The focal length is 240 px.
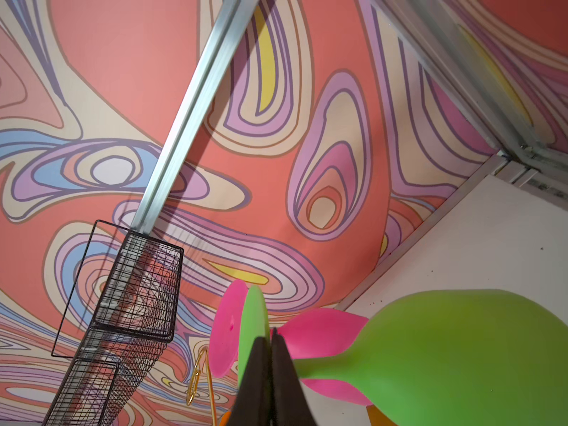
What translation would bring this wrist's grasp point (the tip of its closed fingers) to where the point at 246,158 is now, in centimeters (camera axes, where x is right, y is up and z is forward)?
(-5.2, 13.1, 28.0)

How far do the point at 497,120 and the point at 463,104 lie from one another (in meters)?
0.05

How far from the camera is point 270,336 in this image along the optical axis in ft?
0.30

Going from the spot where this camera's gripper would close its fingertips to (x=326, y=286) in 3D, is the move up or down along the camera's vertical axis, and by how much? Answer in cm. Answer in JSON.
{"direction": "down", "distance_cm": 10.8}

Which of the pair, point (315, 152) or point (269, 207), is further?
point (269, 207)

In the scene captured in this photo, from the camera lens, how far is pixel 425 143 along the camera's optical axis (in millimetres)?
413

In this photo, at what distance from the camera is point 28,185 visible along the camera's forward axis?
336 millimetres

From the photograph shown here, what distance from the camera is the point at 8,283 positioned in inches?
16.36

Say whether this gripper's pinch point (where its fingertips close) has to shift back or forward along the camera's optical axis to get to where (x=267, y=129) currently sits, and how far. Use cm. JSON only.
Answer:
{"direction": "forward", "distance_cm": 26.2}

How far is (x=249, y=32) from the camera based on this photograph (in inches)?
11.38

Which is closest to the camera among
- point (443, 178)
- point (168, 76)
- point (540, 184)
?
point (168, 76)

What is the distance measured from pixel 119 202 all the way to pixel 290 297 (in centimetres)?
39.5

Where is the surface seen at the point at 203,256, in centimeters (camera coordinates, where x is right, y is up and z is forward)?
(-16.2, -8.1, 46.2)

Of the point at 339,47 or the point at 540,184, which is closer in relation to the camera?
the point at 339,47

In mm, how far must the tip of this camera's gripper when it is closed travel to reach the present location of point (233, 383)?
770

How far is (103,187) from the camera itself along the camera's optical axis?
1.174 ft

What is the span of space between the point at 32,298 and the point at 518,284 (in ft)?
2.70

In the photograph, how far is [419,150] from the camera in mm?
417

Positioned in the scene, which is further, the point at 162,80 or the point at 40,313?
the point at 40,313

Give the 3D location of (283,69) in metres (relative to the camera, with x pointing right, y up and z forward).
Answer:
(-0.003, 0.179, 0.318)

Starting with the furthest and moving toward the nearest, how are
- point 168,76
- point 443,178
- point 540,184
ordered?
1. point 443,178
2. point 540,184
3. point 168,76

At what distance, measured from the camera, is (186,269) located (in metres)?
0.47

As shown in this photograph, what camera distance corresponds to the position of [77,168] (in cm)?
33.6

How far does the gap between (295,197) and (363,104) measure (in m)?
0.17

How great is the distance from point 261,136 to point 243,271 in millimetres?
269

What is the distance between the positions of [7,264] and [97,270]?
150 millimetres

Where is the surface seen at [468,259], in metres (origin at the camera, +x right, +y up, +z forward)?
(0.284, -0.068, 0.395)
